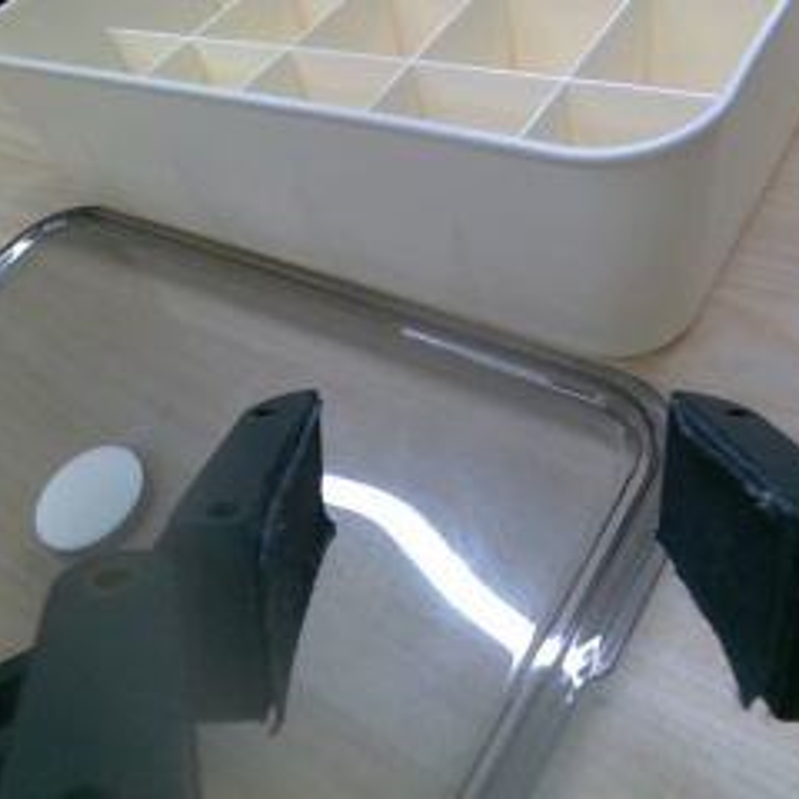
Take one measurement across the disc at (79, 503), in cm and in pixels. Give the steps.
True span ≈ 3.7 cm
Edges: (33, 527), (146, 471)
Span in the image = √((146 - 33)² + (527 - 471)²) = 126 px
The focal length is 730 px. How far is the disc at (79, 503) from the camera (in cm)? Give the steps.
Depth = focal length · true span / span in the image = 730 · 3.7 / 126 = 21.4 cm
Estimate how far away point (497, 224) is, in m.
0.181
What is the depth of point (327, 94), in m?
0.268
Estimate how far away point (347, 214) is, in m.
0.214
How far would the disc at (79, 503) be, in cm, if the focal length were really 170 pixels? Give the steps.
Depth = focal length · true span / span in the image = 170 · 3.7 / 126 = 5.0 cm
